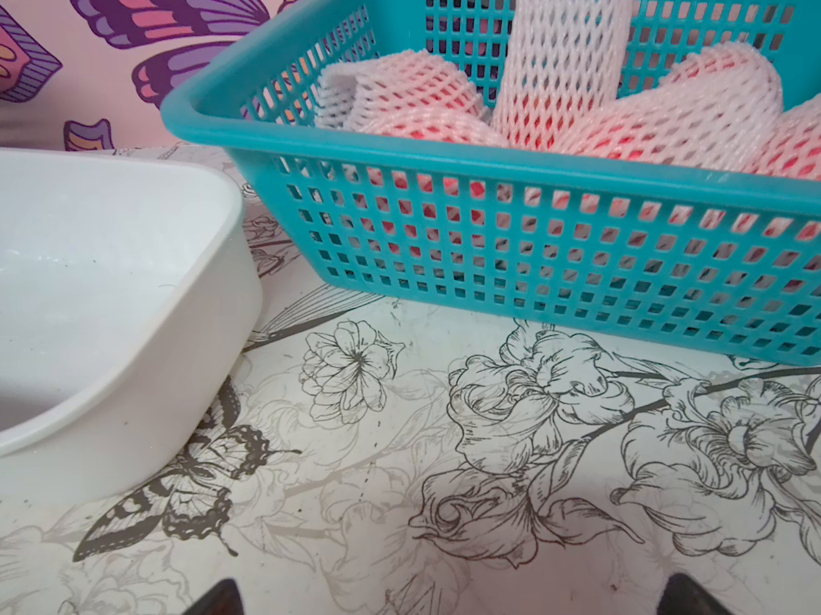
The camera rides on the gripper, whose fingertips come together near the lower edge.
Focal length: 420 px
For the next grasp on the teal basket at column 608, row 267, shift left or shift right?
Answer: right
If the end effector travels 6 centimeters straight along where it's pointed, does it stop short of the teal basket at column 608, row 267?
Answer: yes
